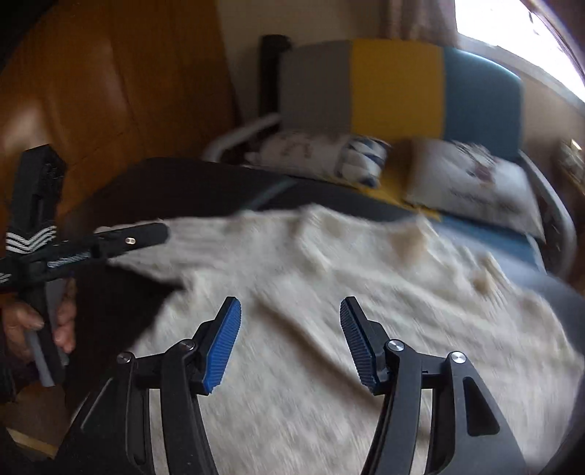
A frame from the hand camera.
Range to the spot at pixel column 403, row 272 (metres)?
approx. 0.211 m
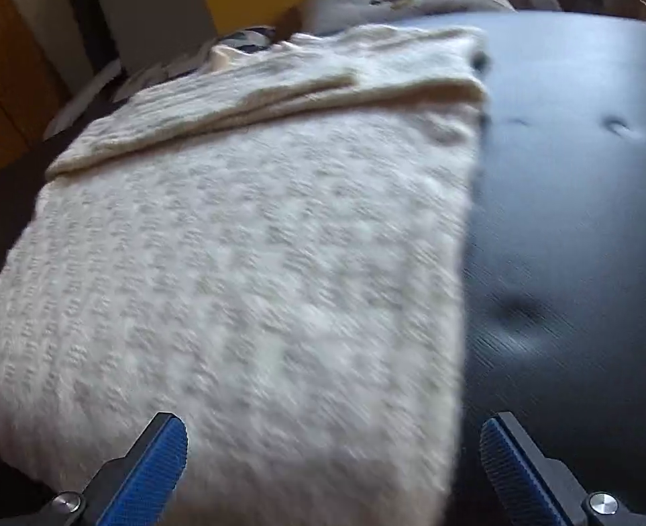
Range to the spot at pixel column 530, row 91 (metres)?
approx. 0.284 m
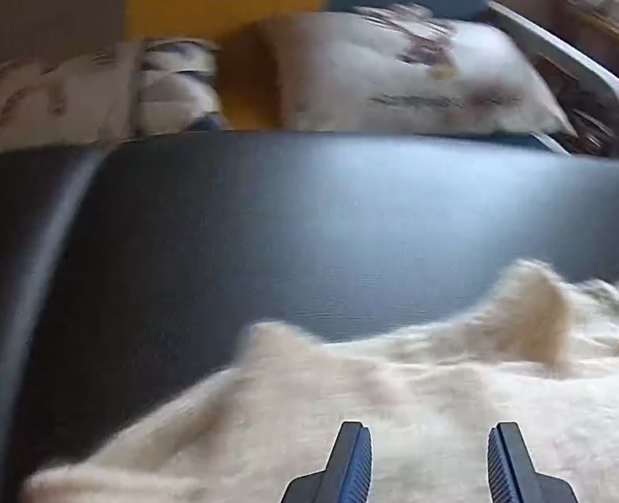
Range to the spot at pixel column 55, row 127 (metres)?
approx. 0.603 m
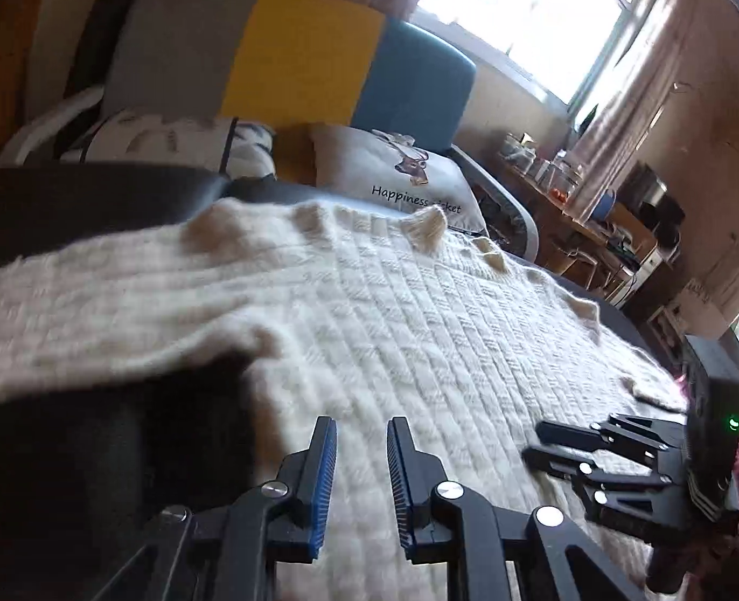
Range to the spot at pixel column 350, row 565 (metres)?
approx. 0.105 m
